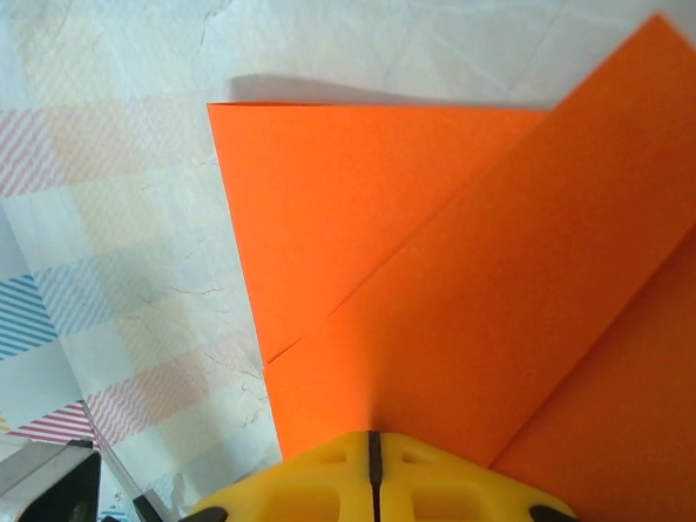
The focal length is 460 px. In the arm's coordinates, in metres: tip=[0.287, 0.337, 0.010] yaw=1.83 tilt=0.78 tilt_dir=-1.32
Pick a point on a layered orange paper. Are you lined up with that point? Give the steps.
Layered orange paper: pixel (512, 287)
Spot straight below the gripper: (386, 449)
Gap right in the picture ≈ 0.025 m
Gap up in the picture ≈ 0.046 m
Picture right, in the arm's axes = (cos(yaw), sin(yaw)) = (cos(1.83), sin(1.83)) = (-0.256, 0.967)
Picture up, in the arm's axes = (-sin(yaw), cos(yaw)) = (-0.967, -0.256)
Move = gap right · picture right + gap up · picture up = 0.025 · (-0.256, 0.967) + 0.046 · (-0.967, -0.256) = (-0.051, 0.012) m
Goal = tip + move = (0.287, 0.337) + (-0.051, 0.012) = (0.236, 0.349) m
Length of the move = √((-0.051)² + 0.012²) = 0.052 m
Lined up (within 0.02 m)? 0.052 ≥ 0.02, so no
